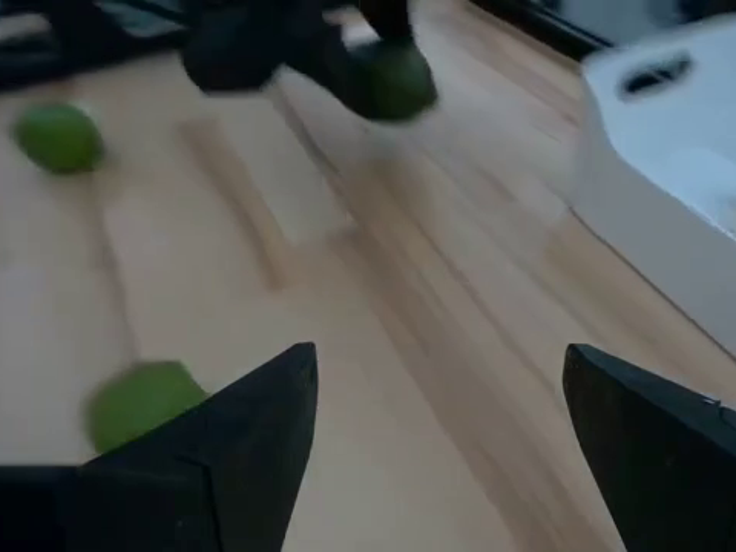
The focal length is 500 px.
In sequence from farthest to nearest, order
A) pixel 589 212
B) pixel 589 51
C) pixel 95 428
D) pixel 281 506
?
1. pixel 589 51
2. pixel 589 212
3. pixel 95 428
4. pixel 281 506

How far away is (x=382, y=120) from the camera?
33.5 cm

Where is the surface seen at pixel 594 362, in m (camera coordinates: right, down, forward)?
(0.043, 0.016, 0.091)

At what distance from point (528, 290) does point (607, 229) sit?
59 millimetres

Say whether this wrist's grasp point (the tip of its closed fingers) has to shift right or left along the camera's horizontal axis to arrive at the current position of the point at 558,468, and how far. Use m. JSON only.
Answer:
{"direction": "right", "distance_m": 0.057}

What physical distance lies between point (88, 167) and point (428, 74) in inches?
9.56

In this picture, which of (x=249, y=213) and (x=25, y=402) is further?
(x=249, y=213)

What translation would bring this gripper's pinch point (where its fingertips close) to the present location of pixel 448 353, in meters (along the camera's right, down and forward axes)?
(0.020, 0.017, 0.125)

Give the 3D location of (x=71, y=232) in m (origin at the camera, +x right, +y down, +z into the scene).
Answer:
(-0.180, -0.027, 0.316)

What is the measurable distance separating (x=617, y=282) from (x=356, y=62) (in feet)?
0.665

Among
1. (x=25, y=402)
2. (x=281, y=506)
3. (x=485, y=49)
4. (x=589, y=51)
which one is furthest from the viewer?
(x=485, y=49)

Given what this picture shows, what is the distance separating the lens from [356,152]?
0.348 metres

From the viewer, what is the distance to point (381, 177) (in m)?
0.328

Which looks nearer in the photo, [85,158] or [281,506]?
[281,506]

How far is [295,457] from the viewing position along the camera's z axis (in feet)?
0.298

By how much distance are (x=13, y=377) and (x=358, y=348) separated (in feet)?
0.539

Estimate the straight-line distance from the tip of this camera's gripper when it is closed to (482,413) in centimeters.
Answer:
11.4

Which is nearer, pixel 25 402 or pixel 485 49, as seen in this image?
pixel 25 402

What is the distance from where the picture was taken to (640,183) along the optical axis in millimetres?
227

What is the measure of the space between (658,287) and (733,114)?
0.140 metres

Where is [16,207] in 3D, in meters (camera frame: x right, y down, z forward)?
(-0.227, -0.044, 0.338)

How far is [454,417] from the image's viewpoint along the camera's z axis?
0.690ft

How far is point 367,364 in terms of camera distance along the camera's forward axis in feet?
0.766

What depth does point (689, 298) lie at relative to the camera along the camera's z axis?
0.745ft

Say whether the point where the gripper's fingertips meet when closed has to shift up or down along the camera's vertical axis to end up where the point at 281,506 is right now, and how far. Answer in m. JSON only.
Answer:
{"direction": "down", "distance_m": 0.020}

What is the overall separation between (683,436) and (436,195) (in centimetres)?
25.6

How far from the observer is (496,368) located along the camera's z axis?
8.84 inches
